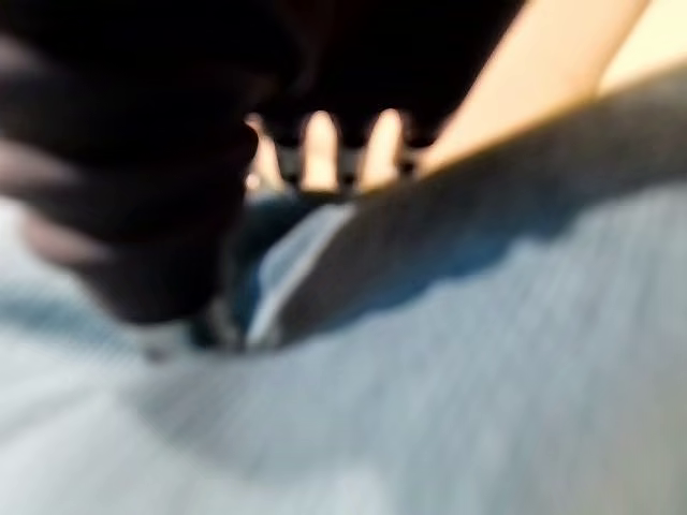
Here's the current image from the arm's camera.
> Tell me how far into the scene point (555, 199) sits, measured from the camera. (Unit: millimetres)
~125 mm
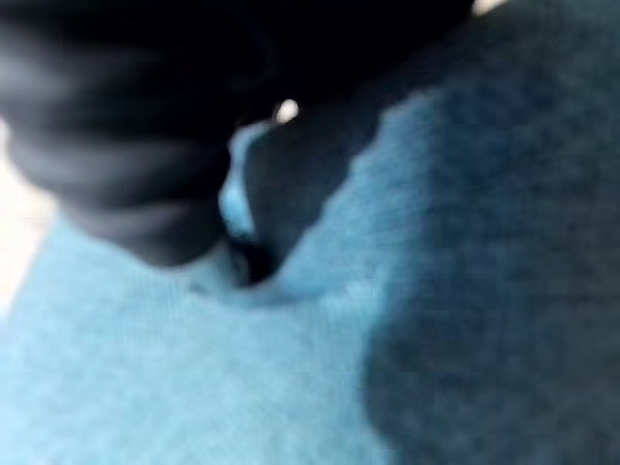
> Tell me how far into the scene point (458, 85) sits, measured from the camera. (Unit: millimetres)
~84 mm
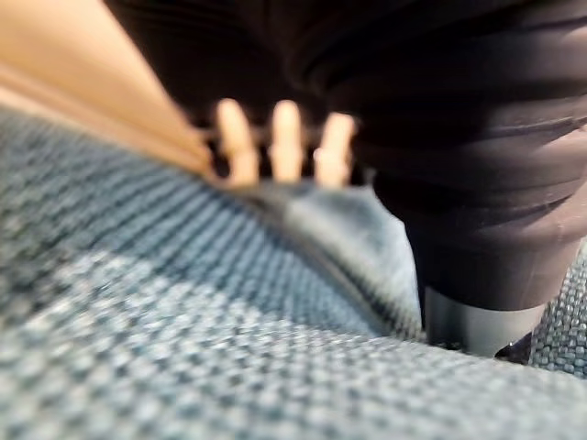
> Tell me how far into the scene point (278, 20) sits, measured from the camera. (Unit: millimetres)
~66 mm
